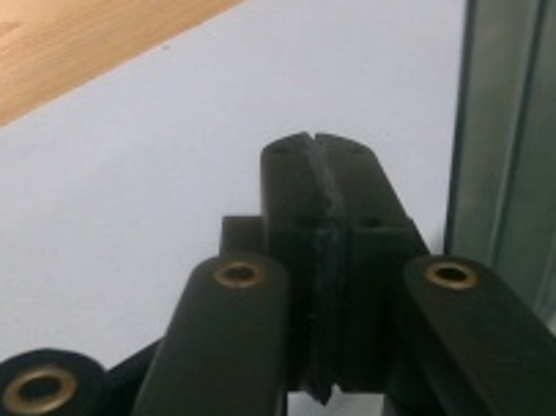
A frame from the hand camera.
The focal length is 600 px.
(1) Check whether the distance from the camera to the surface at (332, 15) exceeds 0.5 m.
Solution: No
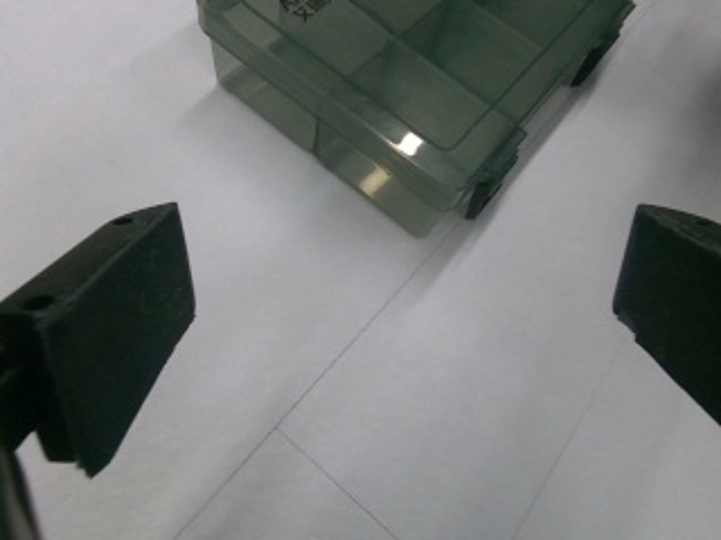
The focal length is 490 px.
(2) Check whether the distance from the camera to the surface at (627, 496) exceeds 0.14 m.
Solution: Yes
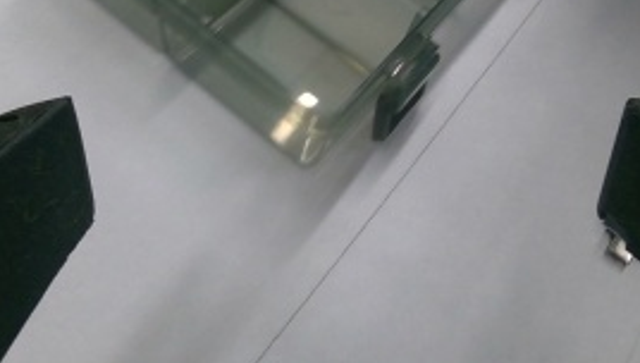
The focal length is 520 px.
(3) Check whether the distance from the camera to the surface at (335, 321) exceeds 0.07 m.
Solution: Yes
